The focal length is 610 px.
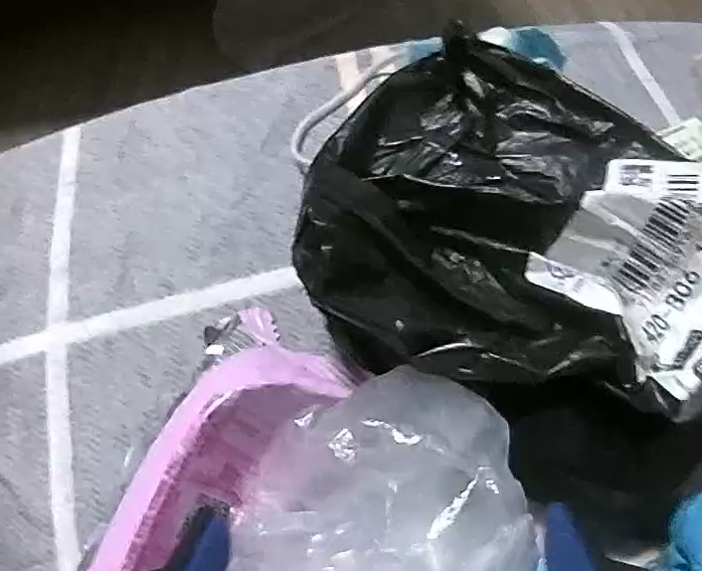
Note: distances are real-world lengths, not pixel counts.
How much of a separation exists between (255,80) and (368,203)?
0.413 feet

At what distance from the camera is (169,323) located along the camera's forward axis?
18.7cm

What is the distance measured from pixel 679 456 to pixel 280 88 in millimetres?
198

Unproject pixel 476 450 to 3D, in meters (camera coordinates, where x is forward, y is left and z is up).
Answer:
(0.115, -0.025, -0.032)

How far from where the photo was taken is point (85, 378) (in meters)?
0.18

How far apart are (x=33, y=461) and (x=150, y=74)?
1.777 feet

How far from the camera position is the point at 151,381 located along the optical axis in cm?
17.7

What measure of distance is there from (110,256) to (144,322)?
0.03 meters

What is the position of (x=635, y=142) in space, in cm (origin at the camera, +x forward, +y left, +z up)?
(16.0, -8.1, 4.3)

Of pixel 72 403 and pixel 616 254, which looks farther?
pixel 72 403

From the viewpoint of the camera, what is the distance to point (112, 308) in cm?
19.0

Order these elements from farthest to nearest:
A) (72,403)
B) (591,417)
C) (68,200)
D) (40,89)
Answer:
(40,89)
(68,200)
(72,403)
(591,417)

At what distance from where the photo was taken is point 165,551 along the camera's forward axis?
5.20 inches

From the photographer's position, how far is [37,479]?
0.525ft

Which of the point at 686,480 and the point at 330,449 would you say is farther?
the point at 686,480

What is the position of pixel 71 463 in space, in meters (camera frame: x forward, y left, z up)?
(0.163, 0.084, -0.050)

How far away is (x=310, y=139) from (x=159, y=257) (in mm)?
71

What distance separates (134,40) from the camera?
2.125 ft

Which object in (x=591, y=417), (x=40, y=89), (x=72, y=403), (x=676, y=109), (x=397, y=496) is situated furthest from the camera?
(x=40, y=89)

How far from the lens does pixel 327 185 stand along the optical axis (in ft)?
0.48

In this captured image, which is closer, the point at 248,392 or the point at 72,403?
the point at 248,392

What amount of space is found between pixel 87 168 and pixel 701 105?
0.862ft

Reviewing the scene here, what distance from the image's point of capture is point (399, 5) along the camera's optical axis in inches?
26.28
